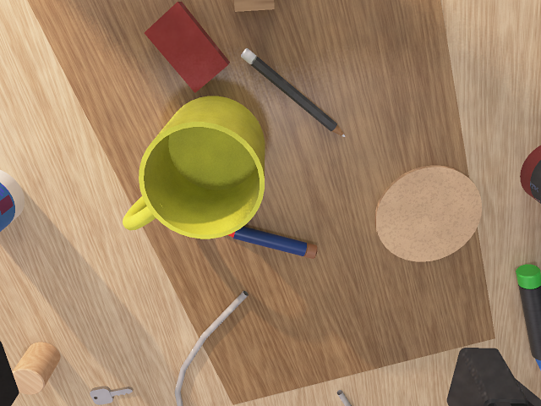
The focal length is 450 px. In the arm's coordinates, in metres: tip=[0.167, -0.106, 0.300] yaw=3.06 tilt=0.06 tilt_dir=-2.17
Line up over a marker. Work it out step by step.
Marker: at (275, 242)
Going straight down, the gripper lands at: (255, 114)
Offset right in the image ≈ 0.017 m
Offset up in the image ≈ -0.104 m
Image right, in the arm's axes = (cos(yaw), sin(yaw)) = (cos(3.06), sin(3.06)) = (-0.997, 0.082)
Image up, in the arm's axes = (-sin(yaw), cos(yaw)) = (-0.082, -0.997)
Move = offset right × image right + offset up × image up = 0.017 × (-0.997, 0.082) + (-0.104) × (-0.082, -0.997) = (-0.008, 0.105) m
Goal = tip + move = (0.167, -0.106) + (-0.008, 0.105) = (0.159, -0.001) m
Distance to move = √((-0.008)² + 0.105²) = 0.105 m
Lined up before moving (within 0.02 m)? 0.105 ≥ 0.02, so no
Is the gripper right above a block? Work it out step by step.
Block: at (187, 46)
Going straight down, the gripper lands at: (255, 114)
Offset right in the image ≈ -0.045 m
Offset up in the image ≈ 0.048 m
Image right, in the arm's axes = (cos(yaw), sin(yaw)) = (cos(3.06), sin(3.06)) = (-0.997, 0.082)
Image up, in the arm's axes = (-sin(yaw), cos(yaw)) = (-0.082, -0.997)
Move = offset right × image right + offset up × image up = -0.045 × (-0.997, 0.082) + 0.048 × (-0.082, -0.997) = (0.041, -0.052) m
Goal = tip + move = (0.167, -0.106) + (0.041, -0.052) = (0.208, -0.158) m
Distance to move = √(0.041² + (-0.052)²) = 0.066 m
Lined up (within 0.02 m)? 0.066 ≥ 0.02, so no
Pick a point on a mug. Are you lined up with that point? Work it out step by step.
Mug: at (202, 171)
Going straight down, the gripper lands at: (255, 114)
Offset right in the image ≈ -0.042 m
Offset up in the image ≈ -0.045 m
Image right, in the arm's axes = (cos(yaw), sin(yaw)) = (cos(3.06), sin(3.06)) = (-0.997, 0.082)
Image up, in the arm's axes = (-sin(yaw), cos(yaw)) = (-0.082, -0.997)
Move = offset right × image right + offset up × image up = -0.042 × (-0.997, 0.082) + (-0.045) × (-0.082, -0.997) = (0.046, 0.041) m
Goal = tip + move = (0.167, -0.106) + (0.046, 0.041) = (0.213, -0.065) m
Distance to move = √(0.046² + 0.041²) = 0.062 m
Lined up (within 0.02 m)? 0.062 ≥ 0.02, so no
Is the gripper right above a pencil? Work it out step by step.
Pencil: at (291, 91)
Going straight down, the gripper lands at: (255, 114)
Offset right in the image ≈ 0.027 m
Offset up in the image ≈ 0.017 m
Image right, in the arm's axes = (cos(yaw), sin(yaw)) = (cos(3.06), sin(3.06)) = (-0.997, 0.082)
Image up, in the arm's axes = (-sin(yaw), cos(yaw)) = (-0.082, -0.997)
Move = offset right × image right + offset up × image up = 0.027 × (-0.997, 0.082) + 0.017 × (-0.082, -0.997) = (-0.028, -0.015) m
Goal = tip + move = (0.167, -0.106) + (-0.028, -0.015) = (0.139, -0.121) m
Distance to move = √((-0.028)² + (-0.015)²) = 0.032 m
Lined up (within 0.02 m)? 0.032 ≥ 0.02, so no
